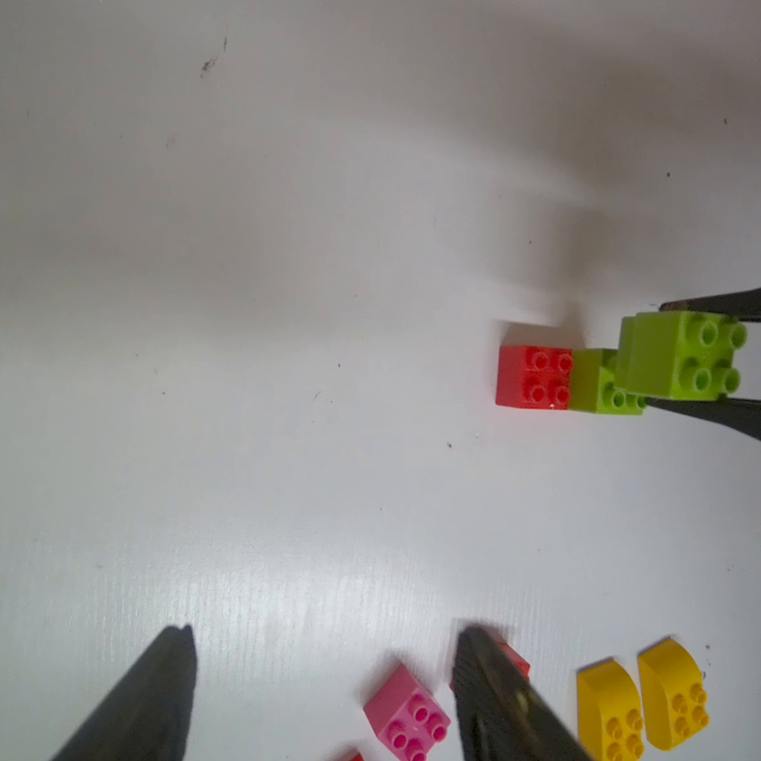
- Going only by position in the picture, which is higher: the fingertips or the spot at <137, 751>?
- The fingertips are higher in the picture.
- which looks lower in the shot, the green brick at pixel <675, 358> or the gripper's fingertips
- The gripper's fingertips are lower in the shot.
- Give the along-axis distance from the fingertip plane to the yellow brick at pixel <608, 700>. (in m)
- About 0.105 m along the axis.
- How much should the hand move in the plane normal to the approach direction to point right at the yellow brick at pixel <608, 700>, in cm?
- Move 17.6 cm to the right and 19.3 cm down.
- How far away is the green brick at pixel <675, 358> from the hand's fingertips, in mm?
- Roughly 196 mm.
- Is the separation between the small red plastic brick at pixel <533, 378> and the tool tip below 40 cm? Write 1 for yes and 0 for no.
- 1
